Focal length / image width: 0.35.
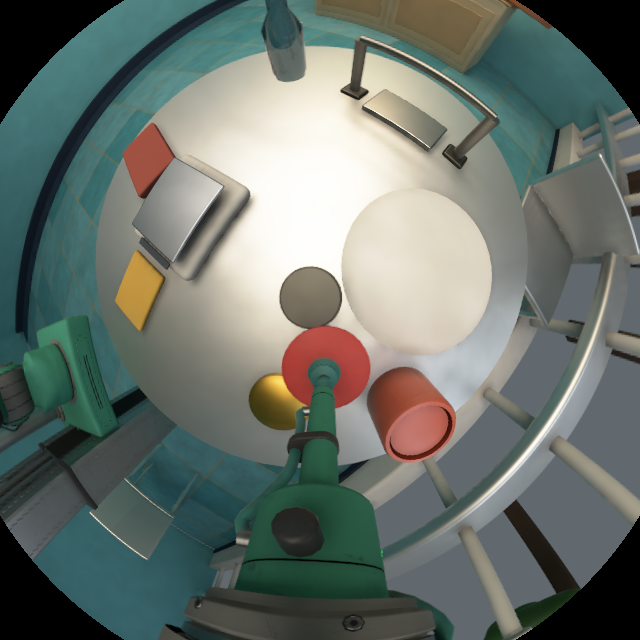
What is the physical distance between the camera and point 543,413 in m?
0.410

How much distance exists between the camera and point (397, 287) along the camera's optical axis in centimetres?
29.8

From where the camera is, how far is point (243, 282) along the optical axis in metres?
0.319

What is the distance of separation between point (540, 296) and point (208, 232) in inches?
40.60

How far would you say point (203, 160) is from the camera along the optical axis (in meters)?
0.290

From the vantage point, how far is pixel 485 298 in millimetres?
300

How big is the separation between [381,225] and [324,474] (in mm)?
298

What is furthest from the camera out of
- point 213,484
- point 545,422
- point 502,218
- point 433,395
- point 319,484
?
point 213,484

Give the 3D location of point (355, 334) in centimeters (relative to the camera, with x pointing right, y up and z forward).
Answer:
(5.2, -2.1, 32.5)

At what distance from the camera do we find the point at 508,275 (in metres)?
0.303

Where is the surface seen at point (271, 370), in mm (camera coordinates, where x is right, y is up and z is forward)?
(-75, -78, 337)

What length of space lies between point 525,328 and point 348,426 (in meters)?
1.058

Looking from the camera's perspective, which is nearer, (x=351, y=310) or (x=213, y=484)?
(x=351, y=310)

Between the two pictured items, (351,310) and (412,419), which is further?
(351,310)

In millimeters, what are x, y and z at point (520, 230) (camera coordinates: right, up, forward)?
(385, 172, 289)

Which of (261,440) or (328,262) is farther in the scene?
(261,440)

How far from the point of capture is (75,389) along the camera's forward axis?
0.943ft

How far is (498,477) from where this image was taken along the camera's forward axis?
415 mm

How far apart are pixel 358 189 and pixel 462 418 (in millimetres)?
1058

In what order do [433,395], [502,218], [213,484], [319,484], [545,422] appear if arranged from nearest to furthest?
1. [319,484]
2. [433,395]
3. [502,218]
4. [545,422]
5. [213,484]

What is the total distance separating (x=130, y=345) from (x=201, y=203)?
1.044ft

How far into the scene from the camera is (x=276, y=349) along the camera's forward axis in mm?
332

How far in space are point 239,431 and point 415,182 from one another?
0.516 metres
